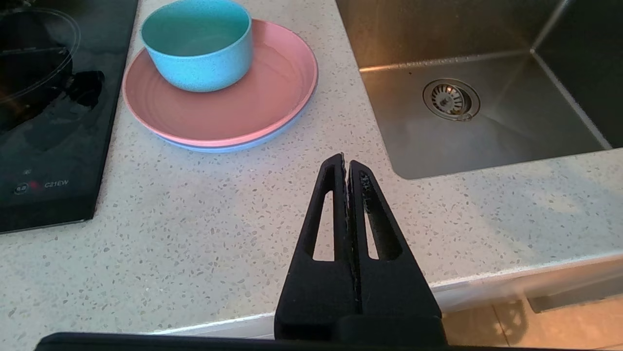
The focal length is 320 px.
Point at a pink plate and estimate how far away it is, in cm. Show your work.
Position in the image: (226, 117)
Edge pixels: (132, 112), (316, 63)
Span in the image = √((316 − 132)² + (112 − 63)²) = 190 px
Physical span ≈ 19.9 cm
Depth = focal length × physical span / span in the image = 320 × 19.9 / 190 = 33.5 cm
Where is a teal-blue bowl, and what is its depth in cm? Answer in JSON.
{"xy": [195, 32], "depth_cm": 36.5}
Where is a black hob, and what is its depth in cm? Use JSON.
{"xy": [64, 37], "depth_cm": 41.8}
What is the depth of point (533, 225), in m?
0.278
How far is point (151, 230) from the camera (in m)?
0.285
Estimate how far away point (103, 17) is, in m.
0.438
